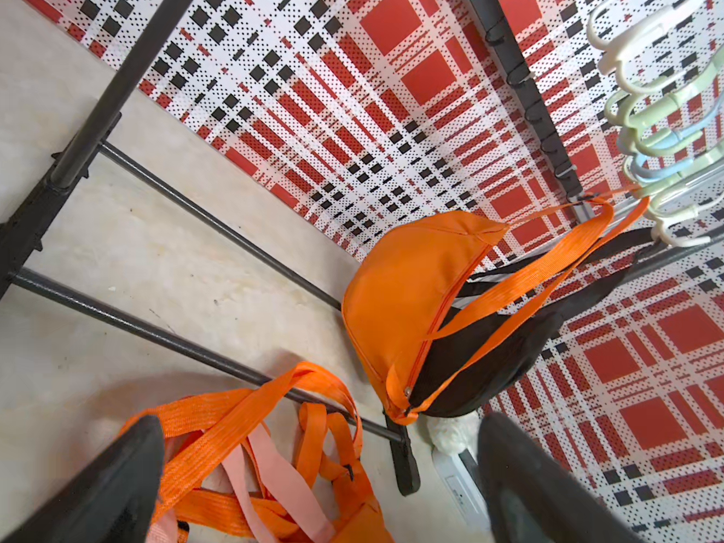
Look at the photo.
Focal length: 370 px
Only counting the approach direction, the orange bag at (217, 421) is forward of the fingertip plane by 15.7 cm.
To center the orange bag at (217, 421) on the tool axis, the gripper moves 9.1 cm left and 20.7 cm down.
